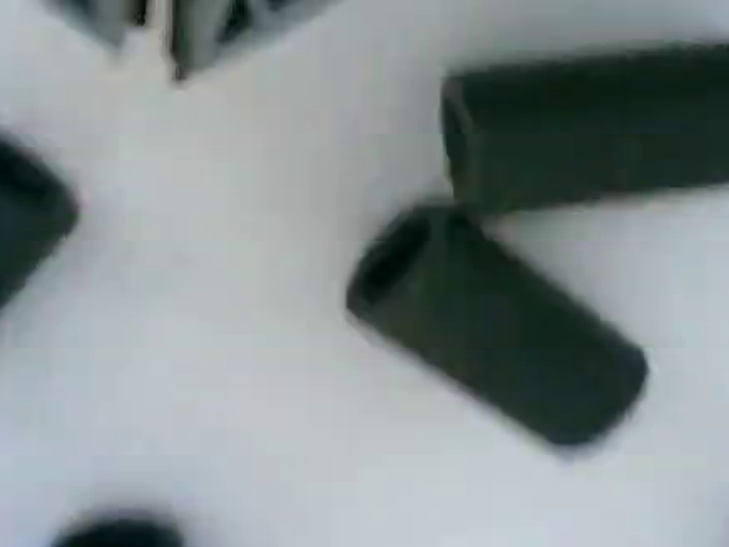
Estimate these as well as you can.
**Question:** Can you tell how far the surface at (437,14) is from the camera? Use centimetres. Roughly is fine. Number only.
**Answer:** 16

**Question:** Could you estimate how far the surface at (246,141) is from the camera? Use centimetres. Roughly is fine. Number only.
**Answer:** 18

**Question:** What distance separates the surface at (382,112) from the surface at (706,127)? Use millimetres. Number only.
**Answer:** 71

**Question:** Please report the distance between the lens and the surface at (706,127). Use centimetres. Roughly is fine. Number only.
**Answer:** 16

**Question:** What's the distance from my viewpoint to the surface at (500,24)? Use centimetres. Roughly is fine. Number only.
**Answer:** 16

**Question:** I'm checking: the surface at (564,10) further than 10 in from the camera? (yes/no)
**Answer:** No

